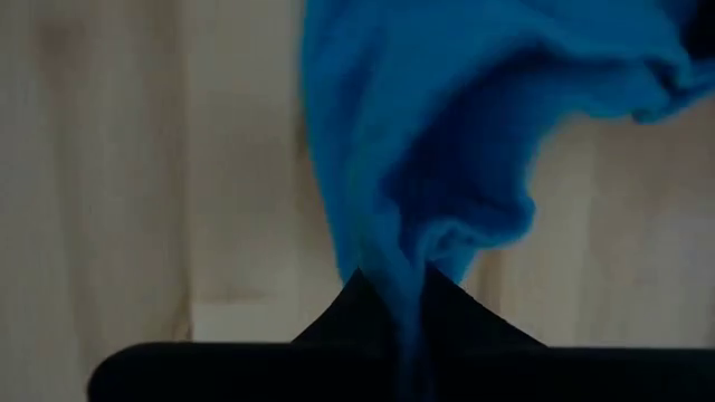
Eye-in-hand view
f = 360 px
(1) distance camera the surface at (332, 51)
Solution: Approx. 13.2 centimetres.
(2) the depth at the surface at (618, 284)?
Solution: Approx. 18.1 centimetres.
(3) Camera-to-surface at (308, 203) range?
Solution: Approx. 15.3 centimetres.
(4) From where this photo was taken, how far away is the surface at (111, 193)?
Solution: Approx. 14.1 centimetres.
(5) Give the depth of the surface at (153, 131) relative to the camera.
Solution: Approx. 14.0 centimetres.
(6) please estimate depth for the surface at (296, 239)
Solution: Approx. 15.4 centimetres.
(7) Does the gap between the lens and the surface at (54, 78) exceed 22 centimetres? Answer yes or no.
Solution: No.
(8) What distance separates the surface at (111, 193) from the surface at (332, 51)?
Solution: Approx. 10.2 centimetres.
